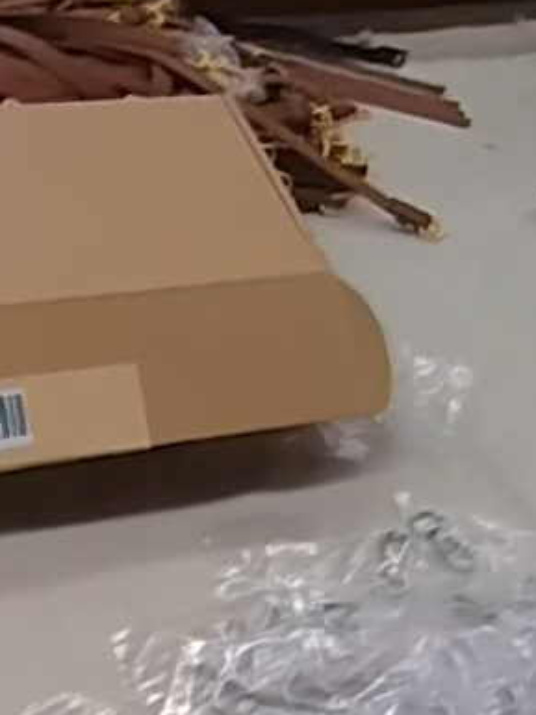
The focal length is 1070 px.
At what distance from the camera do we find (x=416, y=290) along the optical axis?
809 mm

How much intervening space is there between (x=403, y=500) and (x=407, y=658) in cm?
12.2

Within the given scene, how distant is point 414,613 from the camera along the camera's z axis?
482 millimetres

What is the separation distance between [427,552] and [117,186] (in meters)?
0.284

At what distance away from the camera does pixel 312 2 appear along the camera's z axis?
3.977 ft

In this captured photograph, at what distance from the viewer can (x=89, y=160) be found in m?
0.663

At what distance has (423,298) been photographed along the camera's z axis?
2.639ft

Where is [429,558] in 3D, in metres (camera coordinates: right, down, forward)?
(0.081, 0.100, 0.526)

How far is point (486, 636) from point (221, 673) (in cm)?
11.9

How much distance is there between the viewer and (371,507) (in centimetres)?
55.8

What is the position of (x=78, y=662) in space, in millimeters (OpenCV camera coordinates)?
(-84, 135, 467)

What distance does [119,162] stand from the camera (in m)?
0.663

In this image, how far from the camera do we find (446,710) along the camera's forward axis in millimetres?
430

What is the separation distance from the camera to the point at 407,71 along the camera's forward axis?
3.757 feet

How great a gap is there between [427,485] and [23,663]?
0.233 meters

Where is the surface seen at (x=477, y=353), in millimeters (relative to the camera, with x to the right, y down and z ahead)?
(149, -2, 758)
